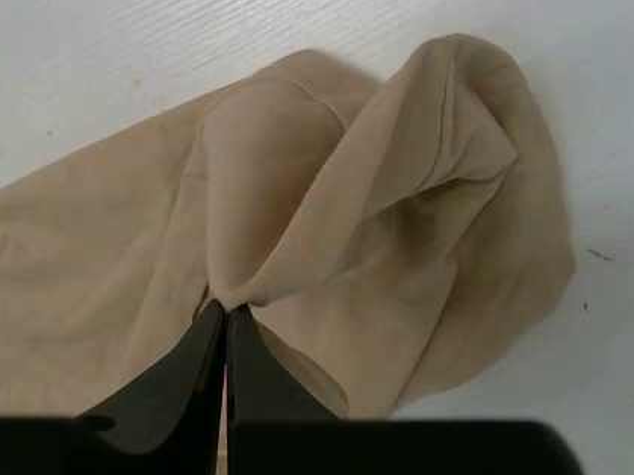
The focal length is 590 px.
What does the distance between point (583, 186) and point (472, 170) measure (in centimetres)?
5.8

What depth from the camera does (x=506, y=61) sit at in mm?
260

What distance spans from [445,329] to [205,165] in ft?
0.48

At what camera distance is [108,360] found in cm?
36.4

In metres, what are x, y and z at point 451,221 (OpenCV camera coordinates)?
(0.061, -0.007, 0.282)

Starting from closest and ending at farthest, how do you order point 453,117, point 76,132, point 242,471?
point 242,471 < point 453,117 < point 76,132

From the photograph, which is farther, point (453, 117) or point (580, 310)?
point (580, 310)

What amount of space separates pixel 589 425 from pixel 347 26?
0.23 metres

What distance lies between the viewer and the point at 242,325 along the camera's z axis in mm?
122

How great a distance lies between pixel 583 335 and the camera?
302 millimetres

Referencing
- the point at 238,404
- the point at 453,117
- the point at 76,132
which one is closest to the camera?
the point at 238,404

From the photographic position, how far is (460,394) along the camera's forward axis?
0.32m

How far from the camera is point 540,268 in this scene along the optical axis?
0.29 metres

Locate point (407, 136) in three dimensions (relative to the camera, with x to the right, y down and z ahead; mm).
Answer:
(35, -40, 240)

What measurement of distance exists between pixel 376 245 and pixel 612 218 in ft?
0.35

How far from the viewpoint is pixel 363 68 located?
0.940 ft

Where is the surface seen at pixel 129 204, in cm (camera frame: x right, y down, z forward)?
(-10.8, -1.9, 33.2)

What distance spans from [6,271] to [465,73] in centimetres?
29.4

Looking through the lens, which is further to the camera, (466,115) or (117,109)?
(117,109)

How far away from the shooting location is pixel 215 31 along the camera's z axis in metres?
0.29

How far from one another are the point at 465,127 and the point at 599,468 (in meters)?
0.20

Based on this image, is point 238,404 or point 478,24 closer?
point 238,404

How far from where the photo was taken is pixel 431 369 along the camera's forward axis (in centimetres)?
31.0
